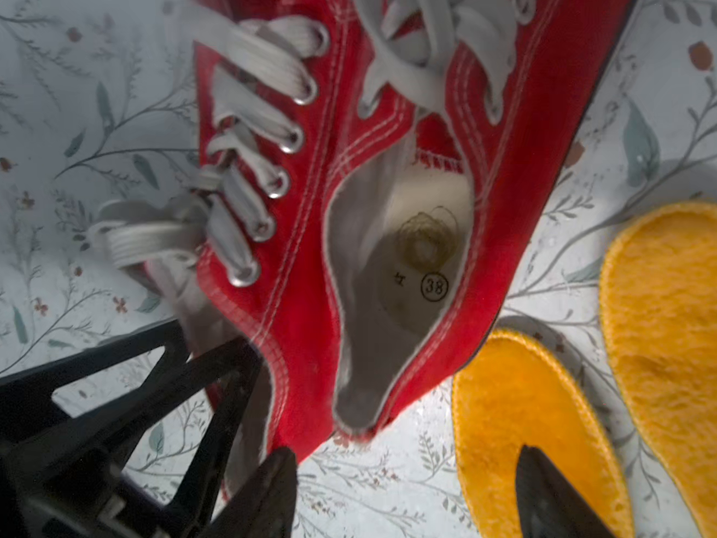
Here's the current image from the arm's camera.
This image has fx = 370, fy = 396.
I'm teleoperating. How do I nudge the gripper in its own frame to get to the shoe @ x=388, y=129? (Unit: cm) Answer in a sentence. I can touch the shoe @ x=388, y=129 with my fingertips by moving 0.7 cm left, 7.3 cm up and 3.7 cm forward.
